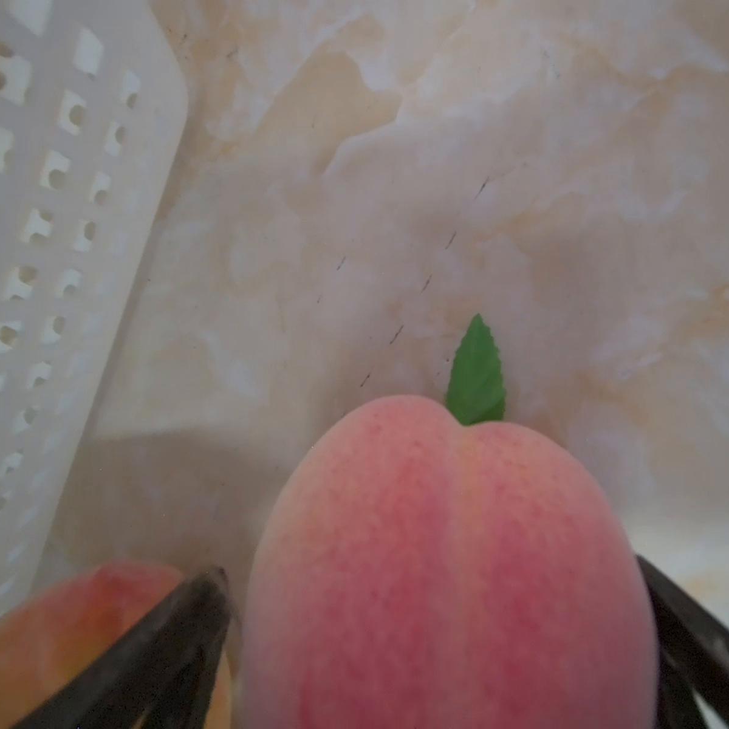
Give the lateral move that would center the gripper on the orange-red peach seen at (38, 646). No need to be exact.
3in left

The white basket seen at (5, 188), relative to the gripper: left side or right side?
left

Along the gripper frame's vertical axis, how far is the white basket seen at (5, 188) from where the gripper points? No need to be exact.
3in up

